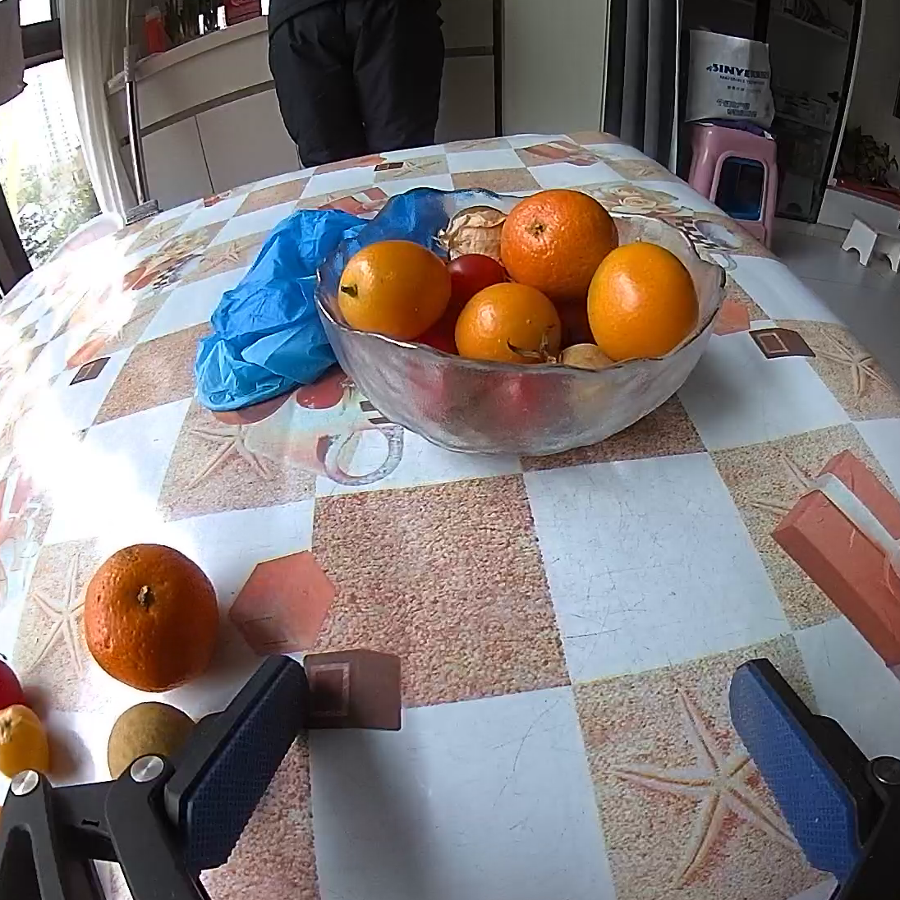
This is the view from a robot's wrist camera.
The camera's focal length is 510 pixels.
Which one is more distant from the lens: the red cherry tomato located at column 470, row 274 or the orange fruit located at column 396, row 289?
the red cherry tomato

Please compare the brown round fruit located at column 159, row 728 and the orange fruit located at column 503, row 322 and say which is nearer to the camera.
the brown round fruit

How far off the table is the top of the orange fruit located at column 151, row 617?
about 3.0 centimetres

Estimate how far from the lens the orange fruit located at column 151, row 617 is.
about 9.6 centimetres

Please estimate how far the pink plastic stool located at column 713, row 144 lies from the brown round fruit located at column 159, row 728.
about 163.5 centimetres

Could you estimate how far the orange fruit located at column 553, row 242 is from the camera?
about 13.8 centimetres

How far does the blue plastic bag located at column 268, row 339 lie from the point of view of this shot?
about 16.3 centimetres

